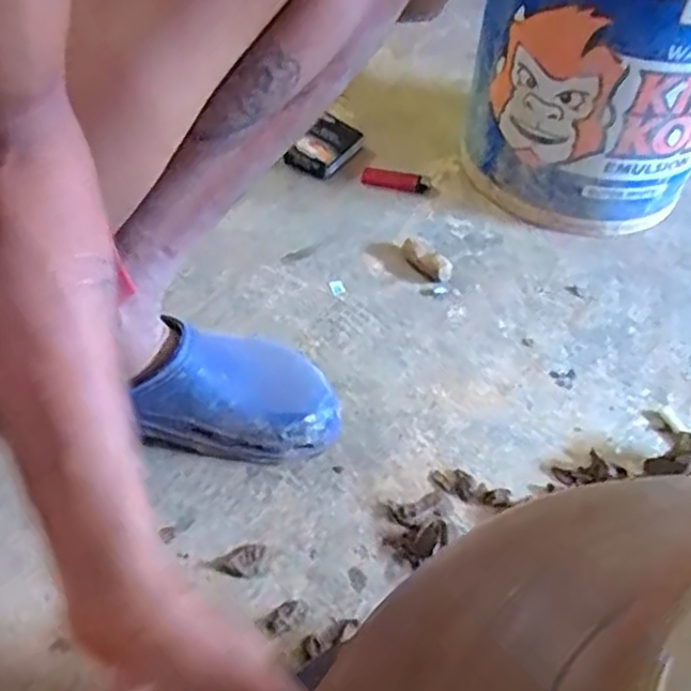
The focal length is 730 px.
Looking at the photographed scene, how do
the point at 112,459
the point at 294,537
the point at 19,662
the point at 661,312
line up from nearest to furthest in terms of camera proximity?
1. the point at 112,459
2. the point at 19,662
3. the point at 294,537
4. the point at 661,312

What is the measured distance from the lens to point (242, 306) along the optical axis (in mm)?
709

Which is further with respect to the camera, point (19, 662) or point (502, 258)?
point (502, 258)

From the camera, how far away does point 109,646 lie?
0.374 m

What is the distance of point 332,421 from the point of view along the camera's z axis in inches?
22.61

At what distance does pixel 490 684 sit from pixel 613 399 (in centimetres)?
55.7

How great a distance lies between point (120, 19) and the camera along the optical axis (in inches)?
17.10

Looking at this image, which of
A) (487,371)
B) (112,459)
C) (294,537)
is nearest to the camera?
(112,459)

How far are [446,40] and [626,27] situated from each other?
573mm

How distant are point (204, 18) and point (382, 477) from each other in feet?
1.186

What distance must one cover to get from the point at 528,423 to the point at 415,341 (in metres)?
0.129

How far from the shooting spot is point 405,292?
0.738m

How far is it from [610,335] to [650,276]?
0.105m

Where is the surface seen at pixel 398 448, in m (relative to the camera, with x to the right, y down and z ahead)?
(0.045, 0.087, 0.616)

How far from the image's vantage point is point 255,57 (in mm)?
442

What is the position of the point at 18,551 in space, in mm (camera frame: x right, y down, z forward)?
(-239, 150, 532)

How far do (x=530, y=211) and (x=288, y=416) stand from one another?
40.2cm

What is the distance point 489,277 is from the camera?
29.91 inches

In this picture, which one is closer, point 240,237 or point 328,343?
point 328,343

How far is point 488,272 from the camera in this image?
765 mm

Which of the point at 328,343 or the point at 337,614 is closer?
the point at 337,614

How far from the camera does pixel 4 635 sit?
493 mm

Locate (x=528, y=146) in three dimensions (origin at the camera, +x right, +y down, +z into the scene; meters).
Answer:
(0.192, -0.209, 0.765)
